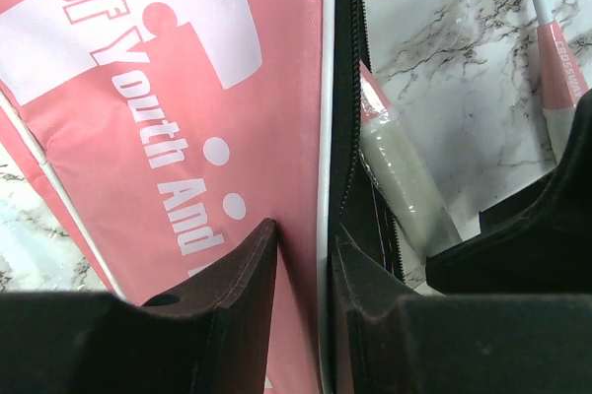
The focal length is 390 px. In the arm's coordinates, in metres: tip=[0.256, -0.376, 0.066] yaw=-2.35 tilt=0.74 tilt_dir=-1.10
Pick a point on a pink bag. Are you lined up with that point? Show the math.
Pink bag: at (148, 87)
Going straight down, the gripper lands at: (301, 228)
Error right in the image ≈ -0.056 m
Error up in the image ≈ 0.054 m
Image right, in the arm's axes = (cos(yaw), sin(yaw)) = (cos(-2.35), sin(-2.35)) = (-0.703, -0.711)
Image up, in the arm's axes = (-sin(yaw), cos(yaw)) = (0.711, -0.703)
Move = error right × image right + error up × image up = -0.056 × (-0.703, -0.711) + 0.054 × (0.711, -0.703) = (0.078, 0.002) m
Goal = tip + move = (0.256, -0.376) + (0.078, 0.002) = (0.334, -0.374) m
Distance to move = √(0.078² + 0.002²) = 0.078 m
Lined up (within 0.02 m)? 0.078 ≥ 0.02, so no
